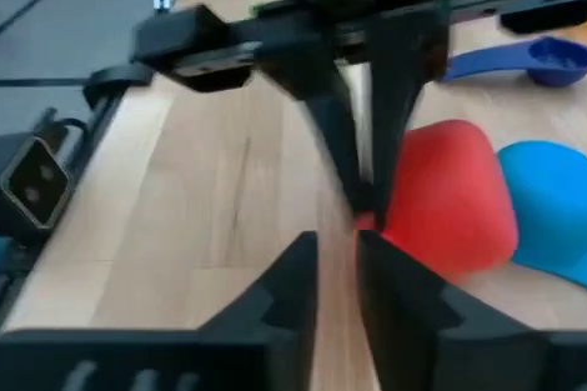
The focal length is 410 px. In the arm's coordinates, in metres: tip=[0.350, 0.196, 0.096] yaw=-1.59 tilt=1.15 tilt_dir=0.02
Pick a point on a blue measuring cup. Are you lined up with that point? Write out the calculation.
Blue measuring cup: pixel (556, 60)
Spot straight below the gripper: (341, 379)
Offset right in the picture ≈ 0.199 m
Offset up in the picture ≈ 0.243 m
Picture right, in the arm's axes = (cos(yaw), sin(yaw)) = (cos(-1.59), sin(-1.59)) = (-0.019, -1.000)
Picture up, in the arm's axes = (-sin(yaw), cos(yaw)) = (1.000, -0.019)
Move = offset right × picture right + offset up × picture up = 0.199 × (-0.019, -1.000) + 0.243 × (1.000, -0.019) = (0.239, -0.204) m
Target = tip + move = (0.350, 0.196) + (0.239, -0.204) = (0.589, -0.008) m
Distance to move = √(0.239² + (-0.204)²) = 0.314 m
Lined up (within 0.02 m)? 0.314 ≥ 0.02, so no
